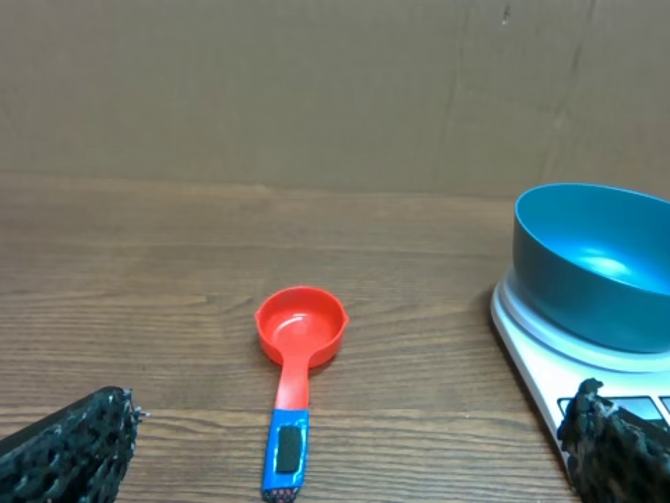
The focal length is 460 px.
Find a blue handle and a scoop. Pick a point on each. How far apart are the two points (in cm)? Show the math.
Blue handle: pixel (288, 438), depth ~ 26.1 cm
Scoop: pixel (300, 316), depth ~ 35.8 cm
Difference across the image ~ 5.7 cm
Depth difference = 35.8 - 26.1 = 9.7 cm
Total distance = sqrt(difference across the image**2 + depth difference**2) = sqrt(5.7**2 + 9.7**2) = 11.3 cm
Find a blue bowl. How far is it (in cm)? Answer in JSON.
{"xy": [638, 273], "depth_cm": 38.8}
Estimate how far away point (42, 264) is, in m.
0.41
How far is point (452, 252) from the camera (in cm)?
49.1
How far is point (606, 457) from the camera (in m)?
0.08
